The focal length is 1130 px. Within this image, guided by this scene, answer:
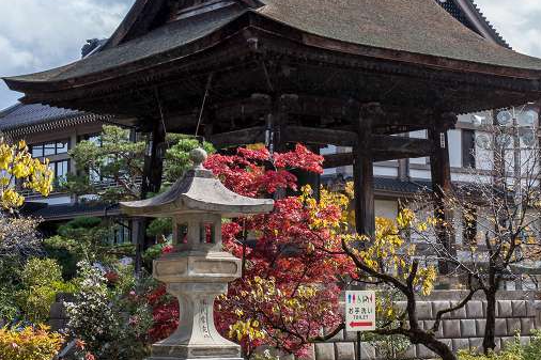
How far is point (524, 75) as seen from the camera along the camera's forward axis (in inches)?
896

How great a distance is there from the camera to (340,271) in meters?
17.6

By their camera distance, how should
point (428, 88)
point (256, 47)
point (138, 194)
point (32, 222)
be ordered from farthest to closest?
point (32, 222), point (138, 194), point (428, 88), point (256, 47)

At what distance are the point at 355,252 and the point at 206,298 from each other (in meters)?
3.93

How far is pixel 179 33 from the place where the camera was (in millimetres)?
23428

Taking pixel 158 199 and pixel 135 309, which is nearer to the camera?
pixel 158 199

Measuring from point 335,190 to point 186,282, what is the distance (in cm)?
1483

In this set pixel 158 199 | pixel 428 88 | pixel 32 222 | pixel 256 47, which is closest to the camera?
pixel 158 199

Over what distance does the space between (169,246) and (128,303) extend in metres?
3.56

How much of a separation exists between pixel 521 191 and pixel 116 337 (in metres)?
11.6

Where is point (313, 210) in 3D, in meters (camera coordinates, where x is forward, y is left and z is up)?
(16.39, -0.63, -0.45)

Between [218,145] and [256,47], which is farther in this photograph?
[218,145]

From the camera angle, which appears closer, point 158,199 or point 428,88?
point 158,199

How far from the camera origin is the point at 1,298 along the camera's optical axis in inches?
1182

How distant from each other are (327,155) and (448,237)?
349 cm

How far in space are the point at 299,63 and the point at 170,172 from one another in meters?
3.76

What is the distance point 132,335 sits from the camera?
826 inches

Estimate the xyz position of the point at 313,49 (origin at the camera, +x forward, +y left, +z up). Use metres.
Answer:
(20.24, -0.77, 2.33)

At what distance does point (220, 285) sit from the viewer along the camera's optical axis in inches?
489

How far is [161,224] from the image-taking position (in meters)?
22.1

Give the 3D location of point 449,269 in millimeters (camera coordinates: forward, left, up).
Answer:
(27061, -4297, -2155)

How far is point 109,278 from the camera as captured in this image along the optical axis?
2436 cm

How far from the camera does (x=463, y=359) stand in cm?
1721
